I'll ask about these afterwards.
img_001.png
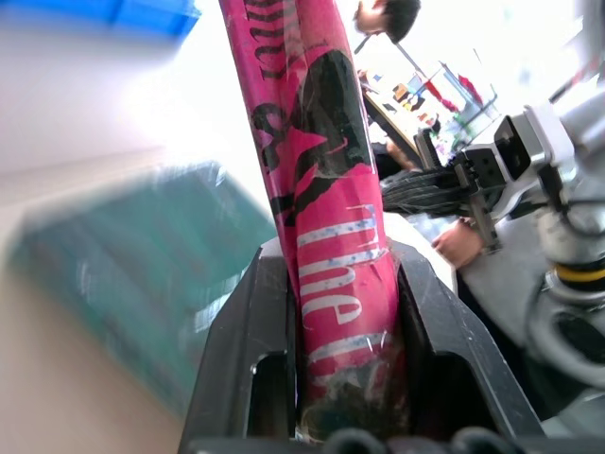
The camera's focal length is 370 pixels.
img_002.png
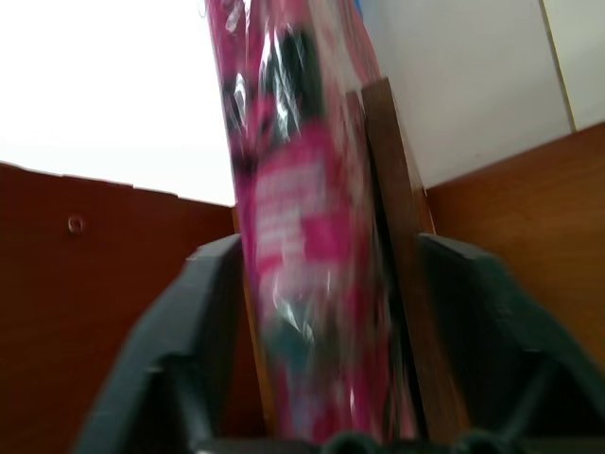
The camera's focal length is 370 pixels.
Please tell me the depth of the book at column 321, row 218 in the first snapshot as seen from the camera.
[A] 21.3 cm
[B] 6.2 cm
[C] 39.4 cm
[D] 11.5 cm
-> [B] 6.2 cm
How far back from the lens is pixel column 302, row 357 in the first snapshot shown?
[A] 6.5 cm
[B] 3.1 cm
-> [A] 6.5 cm
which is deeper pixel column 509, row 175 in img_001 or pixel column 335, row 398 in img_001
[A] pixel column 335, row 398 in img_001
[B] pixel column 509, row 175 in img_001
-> [B] pixel column 509, row 175 in img_001
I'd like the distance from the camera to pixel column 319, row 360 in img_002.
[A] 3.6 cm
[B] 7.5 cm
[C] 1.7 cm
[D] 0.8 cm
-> [B] 7.5 cm
